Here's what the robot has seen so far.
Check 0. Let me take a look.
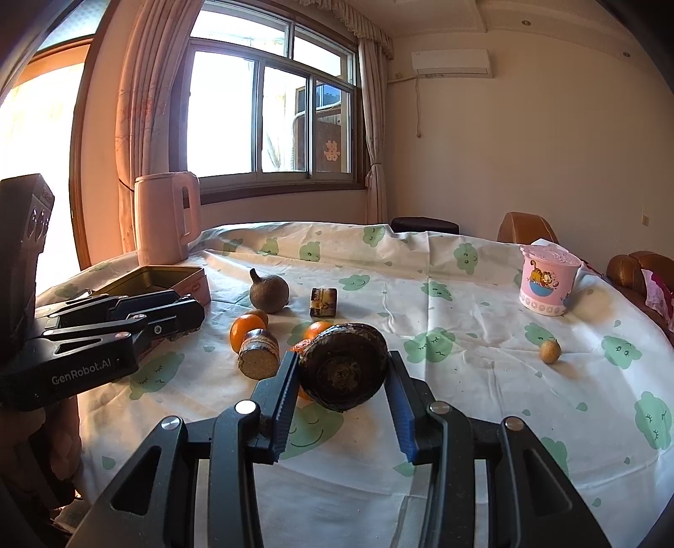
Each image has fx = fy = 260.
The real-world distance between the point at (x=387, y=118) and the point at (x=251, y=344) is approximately 284.2 cm.
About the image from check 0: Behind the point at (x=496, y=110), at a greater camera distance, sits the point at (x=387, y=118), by 63.5 cm.
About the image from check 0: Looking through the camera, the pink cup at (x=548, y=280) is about 27.0 cm away.
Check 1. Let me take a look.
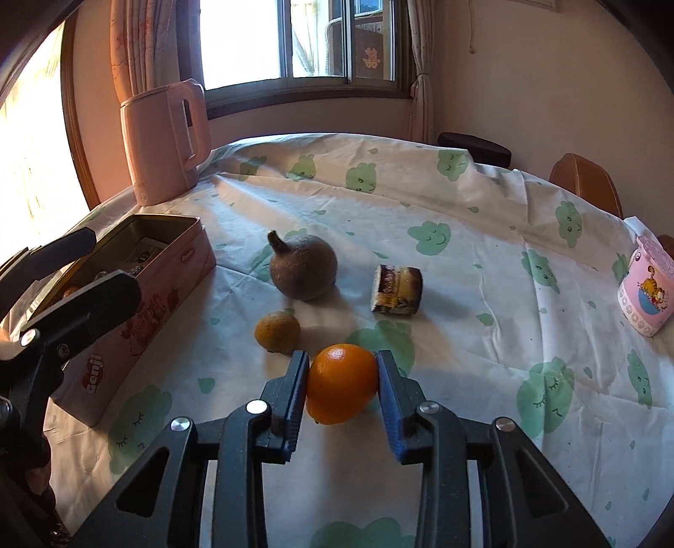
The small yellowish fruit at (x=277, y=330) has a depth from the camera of 14.5 cm.
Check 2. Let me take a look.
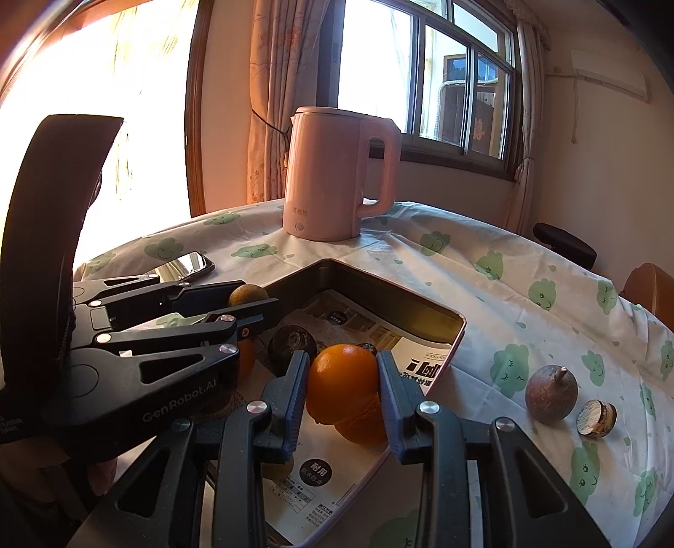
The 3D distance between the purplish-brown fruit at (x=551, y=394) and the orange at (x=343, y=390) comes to 16.2 cm.
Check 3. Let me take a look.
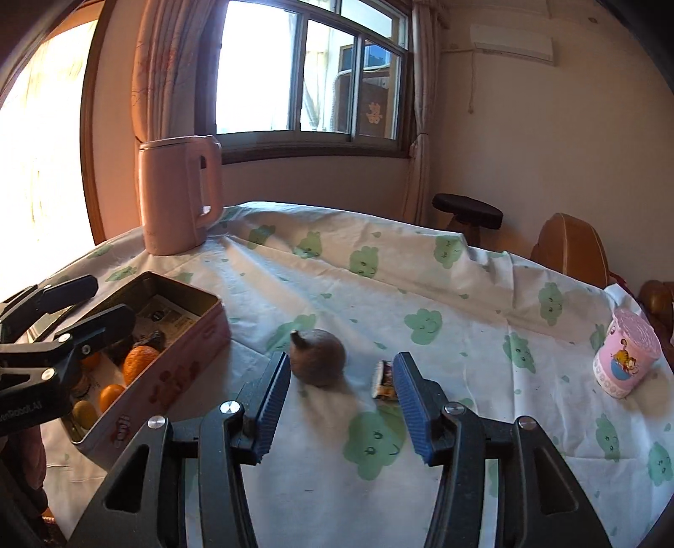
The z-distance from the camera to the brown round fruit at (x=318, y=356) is 19.2 cm.
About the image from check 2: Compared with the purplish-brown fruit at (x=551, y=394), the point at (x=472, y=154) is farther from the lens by 137.5 cm.
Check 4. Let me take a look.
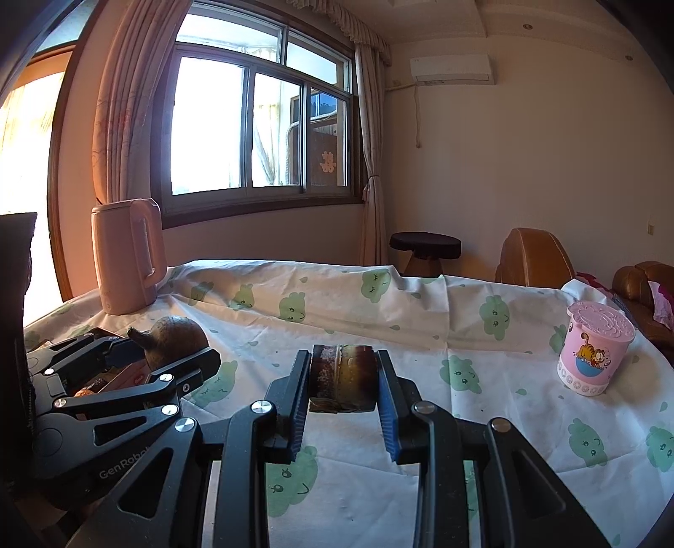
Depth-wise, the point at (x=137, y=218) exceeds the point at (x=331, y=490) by 21.8 cm.
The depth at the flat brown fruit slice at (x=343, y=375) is 10.3 cm.
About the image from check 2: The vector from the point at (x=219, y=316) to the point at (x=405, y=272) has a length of 26.8 cm.
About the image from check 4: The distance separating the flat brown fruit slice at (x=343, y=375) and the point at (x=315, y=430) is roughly 12.2 cm.
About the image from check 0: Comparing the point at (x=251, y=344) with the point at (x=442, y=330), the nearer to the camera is the point at (x=251, y=344).
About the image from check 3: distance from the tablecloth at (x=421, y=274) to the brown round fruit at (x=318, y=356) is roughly 21.2 cm
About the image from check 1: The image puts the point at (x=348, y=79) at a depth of 133.8 cm.
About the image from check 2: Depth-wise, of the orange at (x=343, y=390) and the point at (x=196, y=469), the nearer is the point at (x=196, y=469).
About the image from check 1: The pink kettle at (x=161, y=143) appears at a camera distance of 30.8 cm.
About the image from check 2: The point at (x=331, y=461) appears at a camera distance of 13.2 cm.
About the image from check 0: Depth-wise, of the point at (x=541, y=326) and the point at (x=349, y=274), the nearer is the point at (x=541, y=326).
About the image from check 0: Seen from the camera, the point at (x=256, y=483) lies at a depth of 11.2 cm.
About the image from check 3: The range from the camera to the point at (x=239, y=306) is 29.4 cm.
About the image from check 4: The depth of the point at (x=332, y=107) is 189.4 cm.
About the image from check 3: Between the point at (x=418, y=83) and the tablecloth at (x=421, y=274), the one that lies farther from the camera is the point at (x=418, y=83).
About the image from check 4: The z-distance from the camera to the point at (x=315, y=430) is 19.1 cm.
